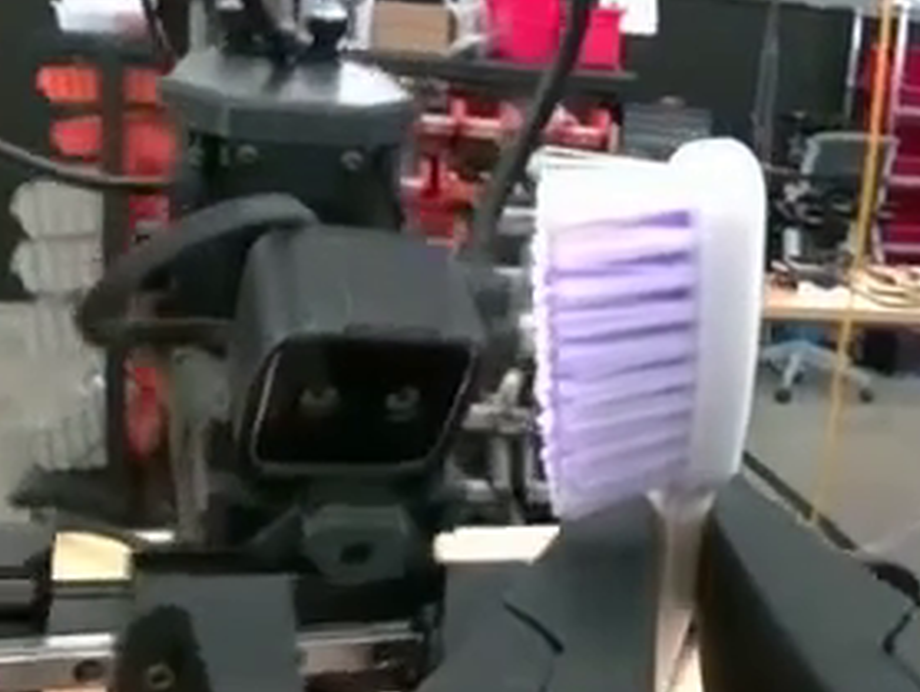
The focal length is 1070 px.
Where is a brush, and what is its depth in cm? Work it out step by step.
Position in the image: (650, 226)
Endpoints: (648, 163), (648, 494)
Span in the image = 494 - 163 = 331 px
Real span ≈ 2.9 cm
Distance from the camera = focal length * real span / span in the image = 1070 * 2.9 / 331 = 9.4 cm
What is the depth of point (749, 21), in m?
5.224
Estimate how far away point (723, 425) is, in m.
0.094
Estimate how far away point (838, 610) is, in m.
0.073
